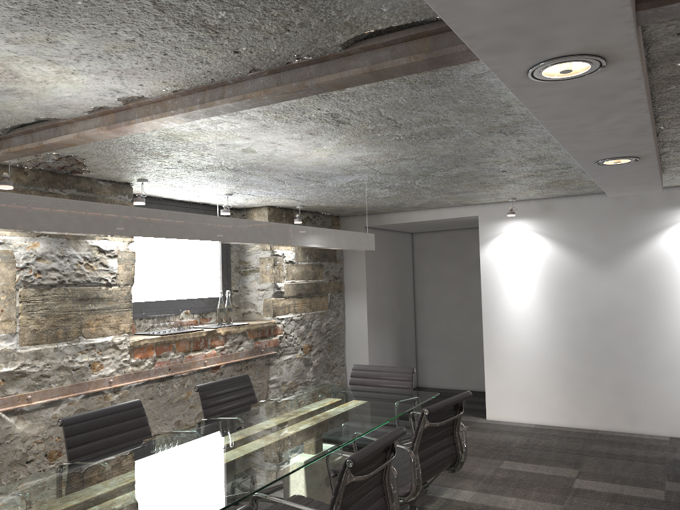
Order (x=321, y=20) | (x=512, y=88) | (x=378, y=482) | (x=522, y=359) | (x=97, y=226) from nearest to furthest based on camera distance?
(x=321, y=20), (x=512, y=88), (x=97, y=226), (x=378, y=482), (x=522, y=359)

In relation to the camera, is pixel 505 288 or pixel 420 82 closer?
pixel 420 82

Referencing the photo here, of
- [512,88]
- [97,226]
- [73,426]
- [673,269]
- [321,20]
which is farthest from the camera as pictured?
[673,269]

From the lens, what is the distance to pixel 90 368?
148 inches

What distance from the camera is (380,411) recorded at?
3.25 metres

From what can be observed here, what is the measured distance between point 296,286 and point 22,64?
4.11m

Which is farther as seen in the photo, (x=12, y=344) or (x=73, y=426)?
(x=12, y=344)

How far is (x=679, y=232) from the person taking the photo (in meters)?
5.05

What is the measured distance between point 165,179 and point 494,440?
3.48m

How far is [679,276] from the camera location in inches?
199

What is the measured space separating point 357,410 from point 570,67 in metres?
2.24

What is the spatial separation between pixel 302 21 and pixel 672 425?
5.00m

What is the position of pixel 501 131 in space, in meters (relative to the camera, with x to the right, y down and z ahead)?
(0.80, -0.61, 2.91)

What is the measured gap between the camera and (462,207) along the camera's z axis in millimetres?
6008

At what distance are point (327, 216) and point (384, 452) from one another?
4230 millimetres

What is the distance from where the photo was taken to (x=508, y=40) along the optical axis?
143 cm

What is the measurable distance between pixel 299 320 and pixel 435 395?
2.44 metres

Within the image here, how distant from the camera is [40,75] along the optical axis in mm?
1949

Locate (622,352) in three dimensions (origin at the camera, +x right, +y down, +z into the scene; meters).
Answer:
(2.52, 0.87, 5.25)

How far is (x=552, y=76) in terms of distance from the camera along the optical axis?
1.70 m

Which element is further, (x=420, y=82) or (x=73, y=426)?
(x=73, y=426)

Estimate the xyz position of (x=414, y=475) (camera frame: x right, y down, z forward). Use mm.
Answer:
(344, 1013, 2710)

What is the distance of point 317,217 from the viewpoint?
6.22 metres
